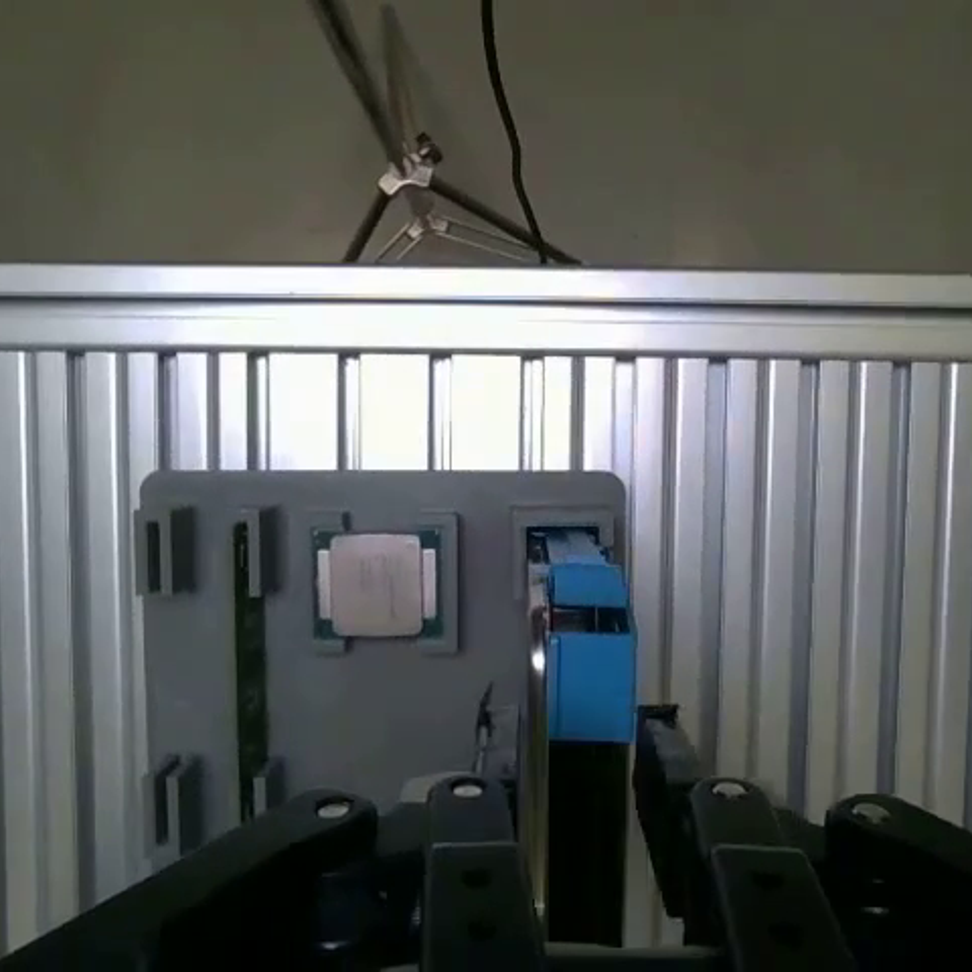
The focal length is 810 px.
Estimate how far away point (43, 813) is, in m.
0.349
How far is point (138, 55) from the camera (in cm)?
113.1
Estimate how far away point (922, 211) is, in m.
1.139
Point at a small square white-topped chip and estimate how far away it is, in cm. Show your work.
Pixel: (375, 568)
Edge pixels: (375, 535), (375, 636)
Size in pixels = 636 - 535 = 101 px
True size: about 4.1 cm
Depth = focal length * true size / size in pixels = 810 * 4.1 / 101 = 32.9 cm
